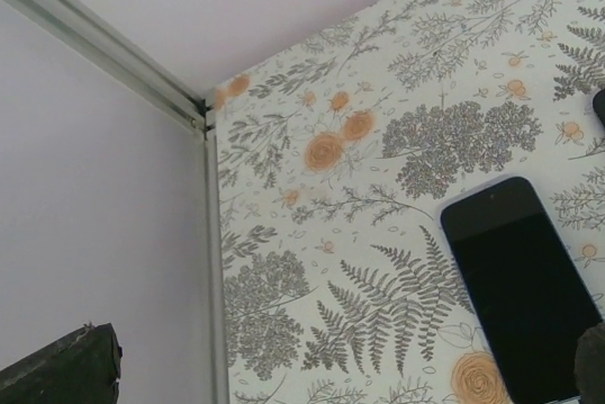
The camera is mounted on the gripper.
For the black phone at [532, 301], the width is 2.7 inches.
